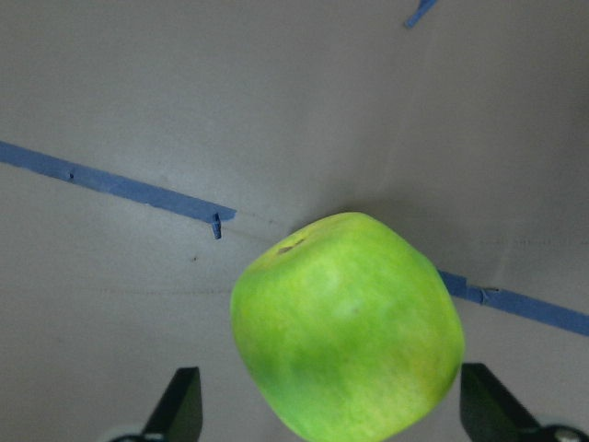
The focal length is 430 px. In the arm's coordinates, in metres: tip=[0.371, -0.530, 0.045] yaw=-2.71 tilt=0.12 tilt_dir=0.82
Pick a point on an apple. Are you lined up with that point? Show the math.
Apple: pixel (348, 335)
Spot straight below the gripper: (327, 375)
Offset right in the picture ≈ 0.008 m
Offset up in the picture ≈ 0.028 m
Picture right, in the arm's axes = (cos(yaw), sin(yaw)) = (cos(-2.71), sin(-2.71)) = (-0.908, -0.418)
Picture up, in the arm's axes = (-sin(yaw), cos(yaw)) = (0.418, -0.908)
Move = offset right × picture right + offset up × picture up = 0.008 × (-0.908, -0.418) + 0.028 × (0.418, -0.908) = (0.004, -0.029) m
Goal = tip + move = (0.371, -0.530) + (0.004, -0.029) = (0.375, -0.559) m
Length of the move = √(0.004² + (-0.029)²) = 0.029 m
Lined up (within 0.02 m)? 0.029 ≥ 0.02, so no
